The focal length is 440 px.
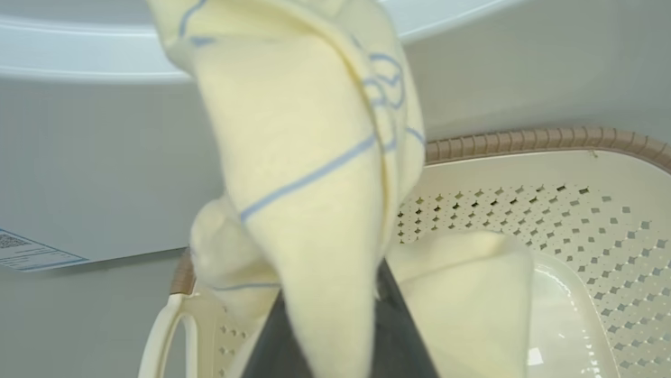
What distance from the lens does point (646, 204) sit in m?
0.24

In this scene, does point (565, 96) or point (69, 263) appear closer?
point (565, 96)

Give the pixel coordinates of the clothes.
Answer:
[306, 139]

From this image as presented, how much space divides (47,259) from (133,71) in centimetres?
26.5

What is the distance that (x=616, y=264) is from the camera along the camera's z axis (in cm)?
27.5

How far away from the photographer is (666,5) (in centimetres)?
16.2

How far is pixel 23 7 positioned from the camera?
156mm

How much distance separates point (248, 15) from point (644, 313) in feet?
0.95

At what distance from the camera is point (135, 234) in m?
0.33

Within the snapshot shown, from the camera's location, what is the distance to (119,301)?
378mm

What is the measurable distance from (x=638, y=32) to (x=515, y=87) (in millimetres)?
53

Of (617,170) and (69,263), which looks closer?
(617,170)

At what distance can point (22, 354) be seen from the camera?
0.37m

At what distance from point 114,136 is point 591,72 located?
0.23 m

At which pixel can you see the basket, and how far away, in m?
[666, 229], 0.234 m

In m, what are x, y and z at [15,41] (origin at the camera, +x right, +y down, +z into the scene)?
(-0.118, -0.055, 0.159)

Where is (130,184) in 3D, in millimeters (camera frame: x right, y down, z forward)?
(-120, -2, 257)

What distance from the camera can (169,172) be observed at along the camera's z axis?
249mm

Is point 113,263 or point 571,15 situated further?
point 113,263
